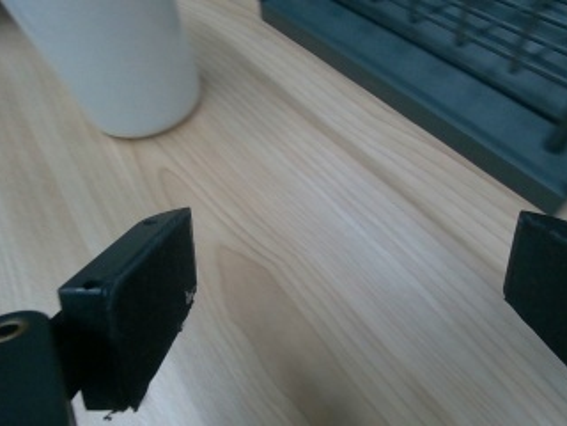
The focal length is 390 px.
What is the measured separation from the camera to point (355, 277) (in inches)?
6.16

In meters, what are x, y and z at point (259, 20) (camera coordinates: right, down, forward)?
(-0.017, -0.138, 0.278)

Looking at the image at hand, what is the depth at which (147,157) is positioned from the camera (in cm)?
20.9

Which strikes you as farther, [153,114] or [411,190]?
[153,114]

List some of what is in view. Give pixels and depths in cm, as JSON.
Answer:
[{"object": "basket", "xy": [504, 87], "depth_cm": 18.0}, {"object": "cup", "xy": [114, 61], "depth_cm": 17.6}]

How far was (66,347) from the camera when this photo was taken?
6.5 centimetres

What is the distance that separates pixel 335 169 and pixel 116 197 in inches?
4.28

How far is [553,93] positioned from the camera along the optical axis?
0.17 m

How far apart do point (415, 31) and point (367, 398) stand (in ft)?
0.63

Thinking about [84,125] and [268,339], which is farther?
[84,125]

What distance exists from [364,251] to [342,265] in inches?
0.45

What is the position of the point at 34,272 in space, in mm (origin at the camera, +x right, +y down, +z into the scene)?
(-108, 26, 176)

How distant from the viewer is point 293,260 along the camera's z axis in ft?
0.54

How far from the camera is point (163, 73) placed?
191mm

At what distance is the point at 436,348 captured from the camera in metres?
0.14

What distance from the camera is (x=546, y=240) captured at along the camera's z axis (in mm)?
76

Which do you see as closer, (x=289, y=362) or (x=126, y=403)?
(x=126, y=403)

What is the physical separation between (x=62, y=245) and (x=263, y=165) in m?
0.10
